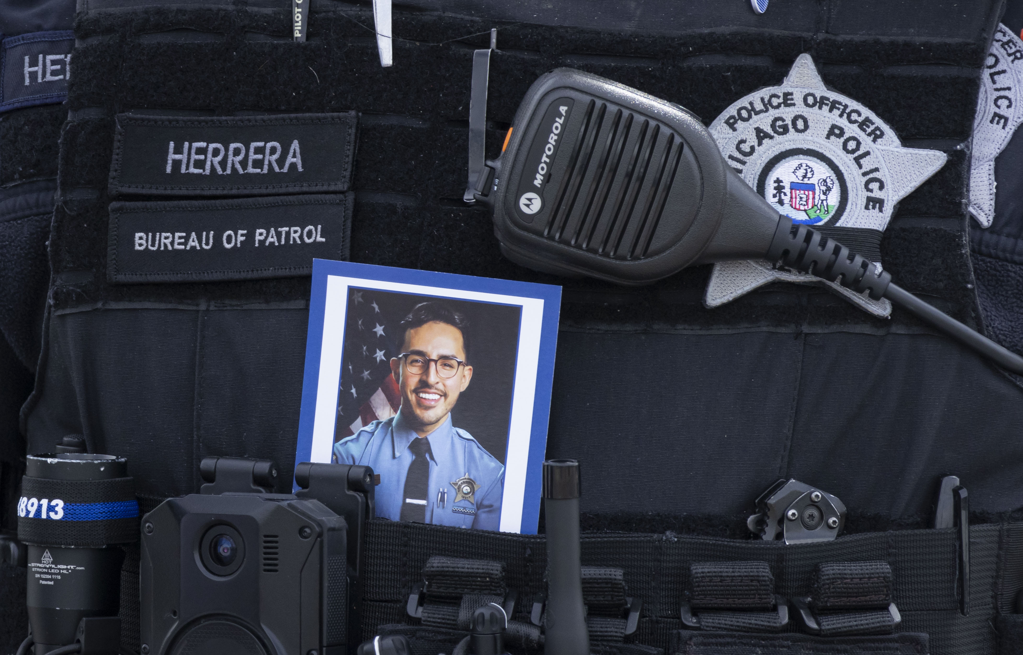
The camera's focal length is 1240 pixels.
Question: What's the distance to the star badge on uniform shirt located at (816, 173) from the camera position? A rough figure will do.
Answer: About 435 mm.

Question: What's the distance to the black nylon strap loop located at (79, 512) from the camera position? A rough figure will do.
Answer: About 429 mm.

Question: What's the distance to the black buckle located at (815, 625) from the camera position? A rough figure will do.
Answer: About 416 mm.

